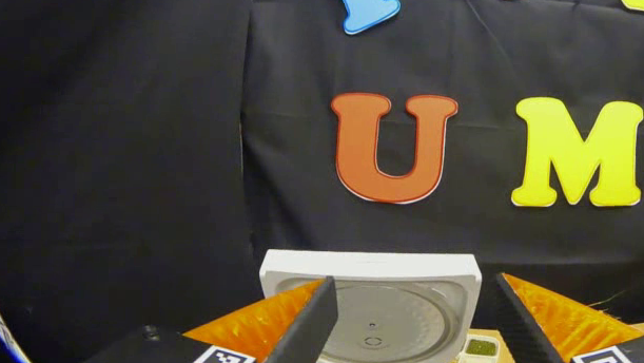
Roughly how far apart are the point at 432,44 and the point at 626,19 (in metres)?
0.503

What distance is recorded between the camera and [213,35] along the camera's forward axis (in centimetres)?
74.3

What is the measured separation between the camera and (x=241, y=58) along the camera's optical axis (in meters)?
0.820

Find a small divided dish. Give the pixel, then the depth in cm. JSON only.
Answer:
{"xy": [475, 351], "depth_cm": 54.7}

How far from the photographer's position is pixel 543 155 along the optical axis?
620 mm

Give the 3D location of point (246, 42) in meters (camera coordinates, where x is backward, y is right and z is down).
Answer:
(-0.817, -0.225, -0.399)

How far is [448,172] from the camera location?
0.722 meters

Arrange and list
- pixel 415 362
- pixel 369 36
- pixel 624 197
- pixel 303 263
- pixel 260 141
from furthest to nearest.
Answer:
1. pixel 260 141
2. pixel 369 36
3. pixel 624 197
4. pixel 415 362
5. pixel 303 263

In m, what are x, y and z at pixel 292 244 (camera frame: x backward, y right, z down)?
(-0.922, -0.088, 0.196)

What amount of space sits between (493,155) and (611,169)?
291mm

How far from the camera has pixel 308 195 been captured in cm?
86.4

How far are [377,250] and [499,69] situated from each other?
577 millimetres

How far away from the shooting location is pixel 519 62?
2.011ft

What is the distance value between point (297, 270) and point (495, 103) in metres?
0.608

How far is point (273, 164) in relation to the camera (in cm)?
87.5

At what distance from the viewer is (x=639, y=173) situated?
0.509 m

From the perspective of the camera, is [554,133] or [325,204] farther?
[325,204]

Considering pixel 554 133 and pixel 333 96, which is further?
pixel 333 96
